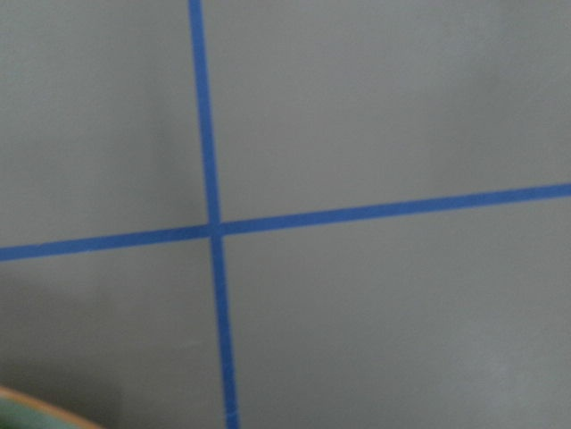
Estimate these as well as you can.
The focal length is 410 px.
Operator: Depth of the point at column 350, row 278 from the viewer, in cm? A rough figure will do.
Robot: The camera is 32 cm from the point at column 350, row 278.
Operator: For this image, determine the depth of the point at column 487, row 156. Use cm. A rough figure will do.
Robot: It's roughly 32 cm from the lens.
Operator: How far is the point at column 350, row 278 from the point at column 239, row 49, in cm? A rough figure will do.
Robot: Best guess: 19 cm.
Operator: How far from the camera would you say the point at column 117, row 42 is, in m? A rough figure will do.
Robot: The depth is 0.32 m.
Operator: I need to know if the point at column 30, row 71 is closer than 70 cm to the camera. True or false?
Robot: True
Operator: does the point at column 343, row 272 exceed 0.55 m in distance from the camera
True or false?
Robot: False
